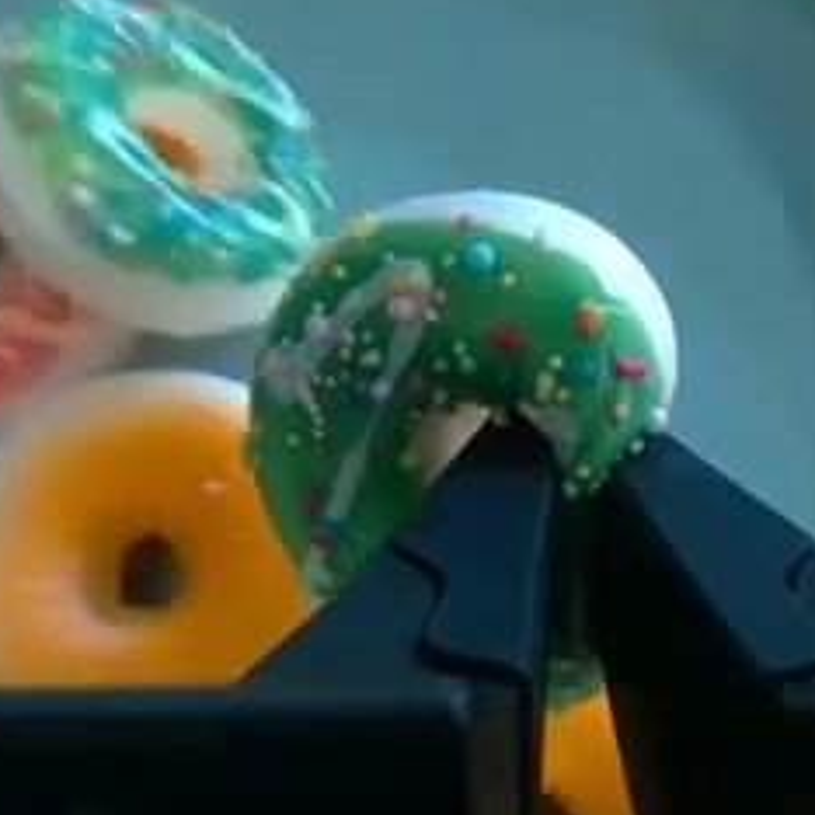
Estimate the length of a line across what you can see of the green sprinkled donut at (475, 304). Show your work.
Real size ≈ 3.9 cm
Edge pixels: (249, 442), (656, 286)
Size in the image = √((656 − 249)² + (442 − 286)²) = 436 px
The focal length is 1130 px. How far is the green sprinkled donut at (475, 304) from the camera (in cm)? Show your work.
Depth = focal length × real size / size in the image = 1130 × 3.9 / 436 = 10.1 cm
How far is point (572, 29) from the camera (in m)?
0.176
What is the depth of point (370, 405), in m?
0.097
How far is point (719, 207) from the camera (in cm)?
16.5
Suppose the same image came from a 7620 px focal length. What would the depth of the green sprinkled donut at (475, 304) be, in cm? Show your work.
Depth = focal length × real size / size in the image = 7620 × 3.9 / 436 = 68.2 cm
